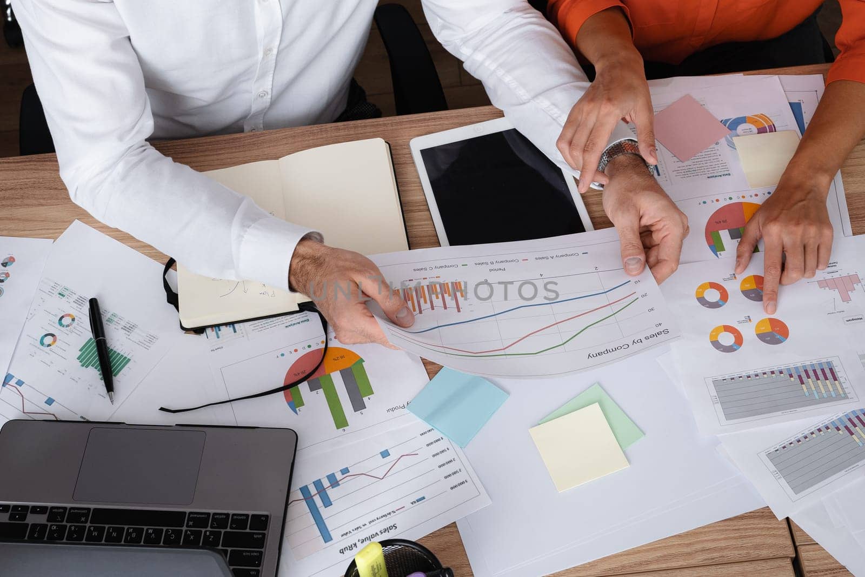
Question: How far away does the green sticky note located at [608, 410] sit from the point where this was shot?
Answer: Approx. 78.8 cm.

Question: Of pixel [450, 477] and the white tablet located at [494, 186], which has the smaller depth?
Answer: Pixel [450, 477].

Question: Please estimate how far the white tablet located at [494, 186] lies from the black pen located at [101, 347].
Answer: Approx. 45.4 cm.

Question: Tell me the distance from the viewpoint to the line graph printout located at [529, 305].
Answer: Approx. 80.6 cm.

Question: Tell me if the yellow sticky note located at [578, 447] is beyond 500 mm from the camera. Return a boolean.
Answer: True

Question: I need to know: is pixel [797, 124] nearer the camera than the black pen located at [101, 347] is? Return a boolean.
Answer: False

